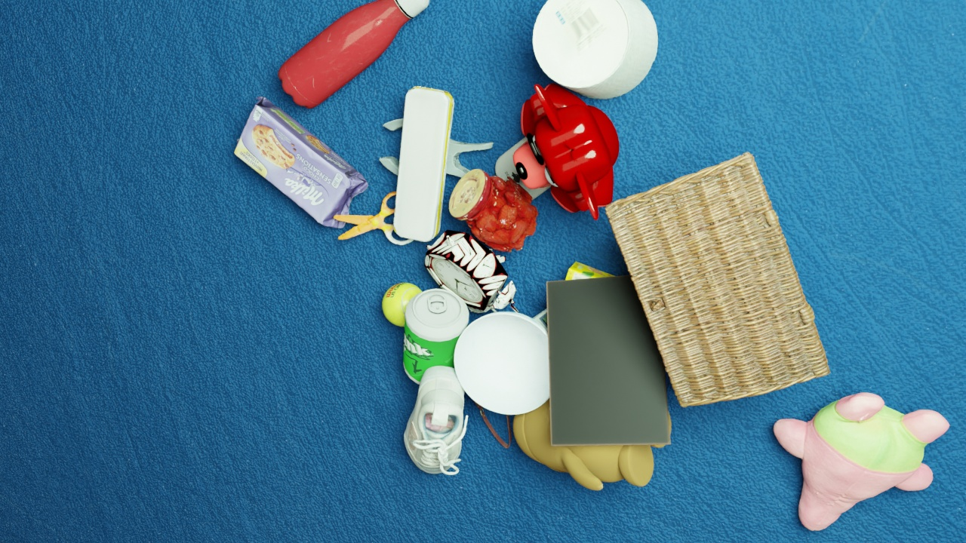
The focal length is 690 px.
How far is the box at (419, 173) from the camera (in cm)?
95.2
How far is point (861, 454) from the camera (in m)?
0.819
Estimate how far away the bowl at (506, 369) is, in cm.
95.3
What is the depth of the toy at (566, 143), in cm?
80.7
